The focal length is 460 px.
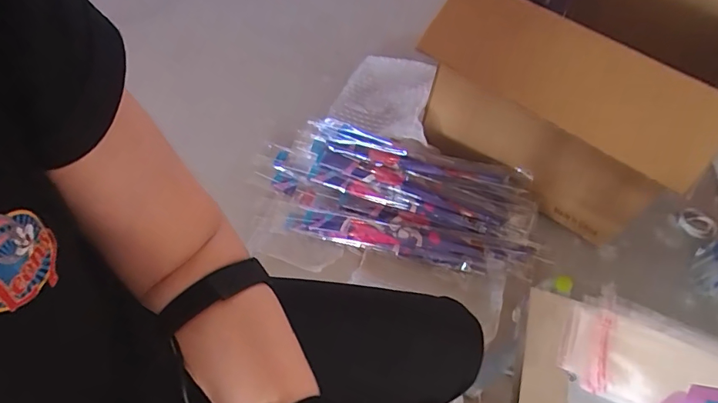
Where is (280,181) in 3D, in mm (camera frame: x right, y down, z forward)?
(-215, -55, 1240)

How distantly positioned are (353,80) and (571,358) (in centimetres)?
113.0

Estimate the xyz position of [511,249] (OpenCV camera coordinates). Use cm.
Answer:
(38.3, 12.1, 114.2)

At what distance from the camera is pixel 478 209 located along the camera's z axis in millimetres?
1174

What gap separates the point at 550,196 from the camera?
124.8 cm

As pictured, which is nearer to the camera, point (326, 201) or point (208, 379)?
point (208, 379)

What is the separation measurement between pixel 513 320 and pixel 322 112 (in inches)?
32.03

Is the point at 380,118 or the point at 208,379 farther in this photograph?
the point at 380,118

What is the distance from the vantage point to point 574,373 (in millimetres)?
572

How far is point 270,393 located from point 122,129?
0.186 meters

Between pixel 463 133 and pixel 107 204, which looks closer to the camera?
pixel 107 204

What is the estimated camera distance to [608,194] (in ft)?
3.621

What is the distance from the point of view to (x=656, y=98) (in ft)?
3.557

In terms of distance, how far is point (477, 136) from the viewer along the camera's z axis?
4.031 ft

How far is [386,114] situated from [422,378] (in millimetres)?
926

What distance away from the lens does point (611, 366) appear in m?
0.567

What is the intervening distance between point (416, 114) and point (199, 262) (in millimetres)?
1081

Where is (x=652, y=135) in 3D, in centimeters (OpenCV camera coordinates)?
(80.0, -18.0, 124.5)

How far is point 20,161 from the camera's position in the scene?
299 millimetres

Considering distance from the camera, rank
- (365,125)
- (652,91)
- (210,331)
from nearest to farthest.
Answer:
(210,331), (652,91), (365,125)

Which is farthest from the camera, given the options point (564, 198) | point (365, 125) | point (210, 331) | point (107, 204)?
point (365, 125)

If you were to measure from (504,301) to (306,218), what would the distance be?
0.514 m

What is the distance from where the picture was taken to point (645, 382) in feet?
1.834
